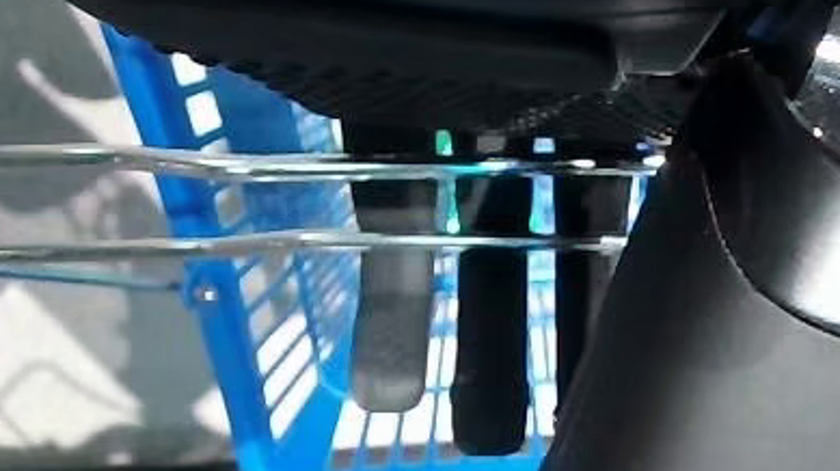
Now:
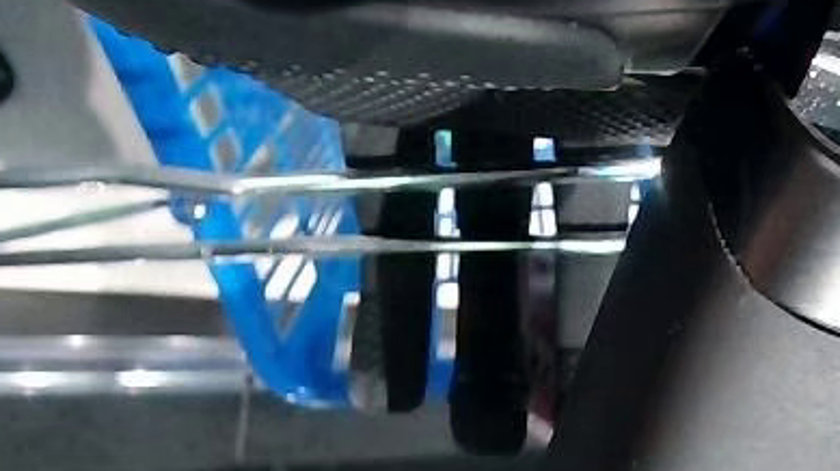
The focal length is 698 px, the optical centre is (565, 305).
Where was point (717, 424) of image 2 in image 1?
moved
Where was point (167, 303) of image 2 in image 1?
out of view
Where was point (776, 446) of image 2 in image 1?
moved
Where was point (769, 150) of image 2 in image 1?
on the gripper
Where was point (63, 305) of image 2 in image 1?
out of view
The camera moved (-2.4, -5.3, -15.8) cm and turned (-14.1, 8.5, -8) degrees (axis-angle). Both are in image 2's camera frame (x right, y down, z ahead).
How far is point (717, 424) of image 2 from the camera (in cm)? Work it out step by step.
Match in image 1: it moved, so can't triangulate
Estimated depth ≈ 6.9 cm
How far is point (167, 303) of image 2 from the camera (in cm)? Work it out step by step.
Match in image 1: out of view, so can't triangulate
Estimated depth ≈ 70.7 cm
